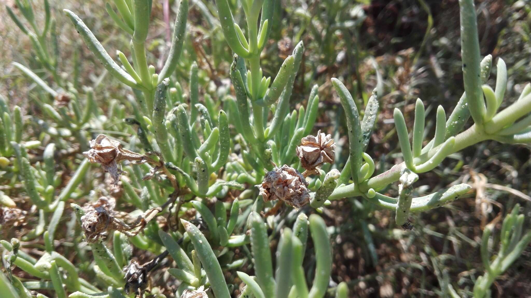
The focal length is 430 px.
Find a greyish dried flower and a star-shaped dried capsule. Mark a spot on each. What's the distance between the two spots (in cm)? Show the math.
Greyish dried flower: pixel (110, 222), depth ≈ 13.4 cm
Star-shaped dried capsule: pixel (110, 155), depth ≈ 12.9 cm
Gap across the image ≈ 2.1 cm
Depth gap = 13.4 - 12.9 = 0.5 cm
Total distance = sqrt(gap across the image^2 + depth gap^2) = sqrt(2.1^2 + 0.5^2) = 2.2 cm
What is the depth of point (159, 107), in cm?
12.7
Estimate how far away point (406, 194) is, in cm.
10.9
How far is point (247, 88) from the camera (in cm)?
14.4
